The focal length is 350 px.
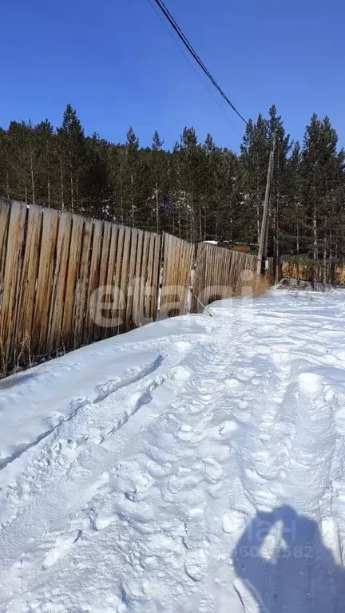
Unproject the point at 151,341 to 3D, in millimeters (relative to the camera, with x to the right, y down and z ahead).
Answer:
(-294, 483, 4867)

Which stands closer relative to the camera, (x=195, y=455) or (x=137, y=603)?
(x=137, y=603)

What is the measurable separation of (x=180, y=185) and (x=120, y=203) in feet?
18.8

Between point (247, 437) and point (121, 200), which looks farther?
point (121, 200)

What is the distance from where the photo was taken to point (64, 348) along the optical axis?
4.23 metres

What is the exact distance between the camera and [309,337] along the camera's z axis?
5391mm

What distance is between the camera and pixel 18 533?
5.62 feet

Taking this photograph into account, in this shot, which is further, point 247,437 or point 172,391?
point 172,391

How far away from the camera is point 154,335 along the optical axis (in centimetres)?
523

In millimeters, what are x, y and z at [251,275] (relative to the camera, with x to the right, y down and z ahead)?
(3544, -1385, 15773)

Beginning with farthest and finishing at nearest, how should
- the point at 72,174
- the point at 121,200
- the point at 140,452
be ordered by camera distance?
the point at 121,200
the point at 72,174
the point at 140,452

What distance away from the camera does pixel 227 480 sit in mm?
2080

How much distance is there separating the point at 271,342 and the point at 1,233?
150 inches

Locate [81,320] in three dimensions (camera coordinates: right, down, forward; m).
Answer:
(-1.18, 0.18, 4.54)

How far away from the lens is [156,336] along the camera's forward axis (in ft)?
17.0

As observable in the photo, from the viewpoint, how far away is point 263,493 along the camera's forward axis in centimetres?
201

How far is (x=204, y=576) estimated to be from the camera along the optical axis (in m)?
1.50

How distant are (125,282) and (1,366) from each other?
2489mm

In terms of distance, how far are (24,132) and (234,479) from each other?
3826cm

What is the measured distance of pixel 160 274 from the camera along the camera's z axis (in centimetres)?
669

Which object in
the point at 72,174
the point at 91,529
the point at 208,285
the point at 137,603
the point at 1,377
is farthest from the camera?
the point at 72,174

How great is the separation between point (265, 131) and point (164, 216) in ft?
38.3

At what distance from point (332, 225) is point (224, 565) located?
91.5 ft
